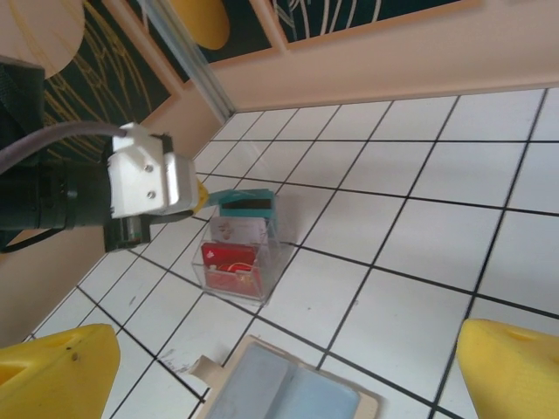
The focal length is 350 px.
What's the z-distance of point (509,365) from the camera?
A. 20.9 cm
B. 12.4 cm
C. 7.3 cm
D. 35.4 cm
C. 7.3 cm
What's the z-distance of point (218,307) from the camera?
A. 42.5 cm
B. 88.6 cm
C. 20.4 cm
A. 42.5 cm
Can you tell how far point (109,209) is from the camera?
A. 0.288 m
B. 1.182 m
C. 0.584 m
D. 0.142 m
A. 0.288 m
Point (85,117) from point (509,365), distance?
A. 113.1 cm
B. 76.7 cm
B. 76.7 cm
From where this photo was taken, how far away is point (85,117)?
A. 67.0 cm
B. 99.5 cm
A. 67.0 cm
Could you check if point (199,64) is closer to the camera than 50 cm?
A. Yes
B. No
B. No
